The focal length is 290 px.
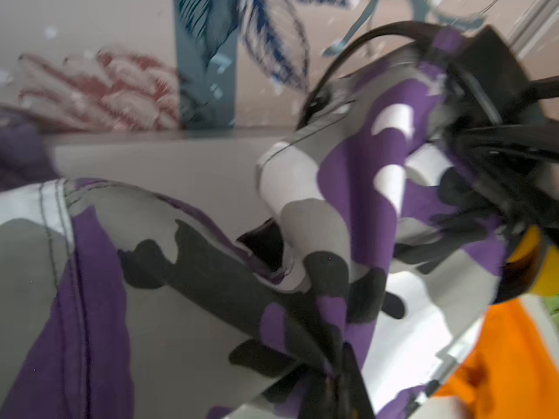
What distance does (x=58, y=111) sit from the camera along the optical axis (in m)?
0.463

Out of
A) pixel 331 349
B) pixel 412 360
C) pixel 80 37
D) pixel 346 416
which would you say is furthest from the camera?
pixel 80 37

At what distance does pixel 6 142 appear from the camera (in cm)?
39.6

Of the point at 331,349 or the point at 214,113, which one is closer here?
the point at 331,349

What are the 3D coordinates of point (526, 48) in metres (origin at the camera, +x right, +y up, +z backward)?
(0.523, 0.320, -0.523)

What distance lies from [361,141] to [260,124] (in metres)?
0.463

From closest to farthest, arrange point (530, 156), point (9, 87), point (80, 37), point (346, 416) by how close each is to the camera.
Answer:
1. point (346, 416)
2. point (530, 156)
3. point (80, 37)
4. point (9, 87)

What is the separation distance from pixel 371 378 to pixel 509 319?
38.7 centimetres

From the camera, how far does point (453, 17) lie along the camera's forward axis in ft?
1.579

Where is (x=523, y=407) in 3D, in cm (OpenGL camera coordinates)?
(33.4, -25.6, -36.5)

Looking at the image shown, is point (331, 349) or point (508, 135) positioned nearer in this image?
point (331, 349)

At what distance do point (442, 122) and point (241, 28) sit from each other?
36.1cm

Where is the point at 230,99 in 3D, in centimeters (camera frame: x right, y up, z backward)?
(-8.0, 17.8, -51.7)

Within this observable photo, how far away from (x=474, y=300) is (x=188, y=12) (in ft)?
1.444

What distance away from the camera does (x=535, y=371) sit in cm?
37.5

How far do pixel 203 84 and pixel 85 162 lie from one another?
19.1cm

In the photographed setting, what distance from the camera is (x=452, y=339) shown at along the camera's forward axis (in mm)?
163

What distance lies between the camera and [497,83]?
13.8cm

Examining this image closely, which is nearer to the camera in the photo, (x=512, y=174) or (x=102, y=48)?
(x=512, y=174)

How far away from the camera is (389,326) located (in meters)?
0.159

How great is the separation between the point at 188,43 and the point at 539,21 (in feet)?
2.164

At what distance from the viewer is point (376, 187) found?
0.389ft

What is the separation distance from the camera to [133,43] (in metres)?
0.413
